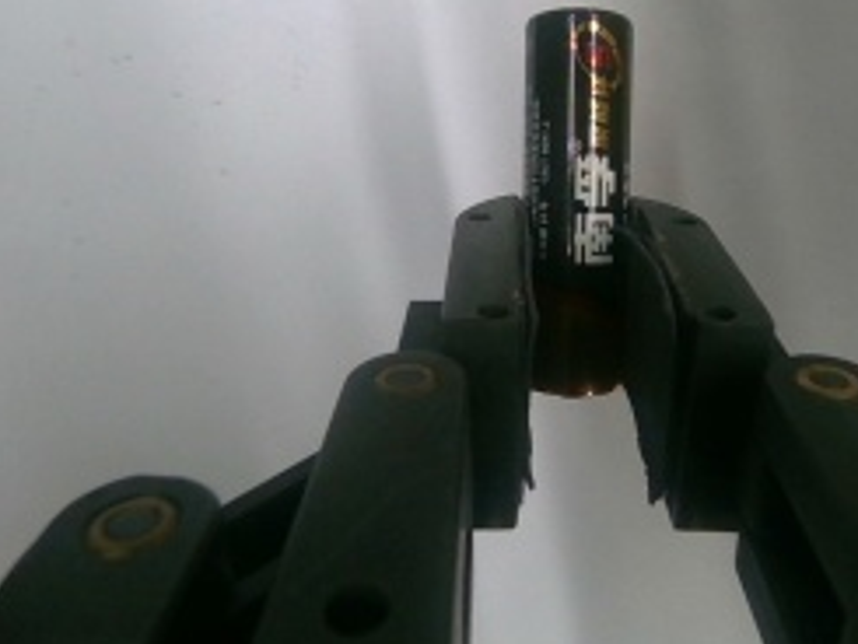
[request] Could you tell me the width of the dark battery, in cm? A rough figure will do.
[reply] 1 centimetre.
[request] how long the dark battery is, in cm? A rough figure will do.
[reply] 4 centimetres.
[request] How far away does the dark battery sit from the point where this was shot, in cm? A rough figure will do.
[reply] 8 centimetres.
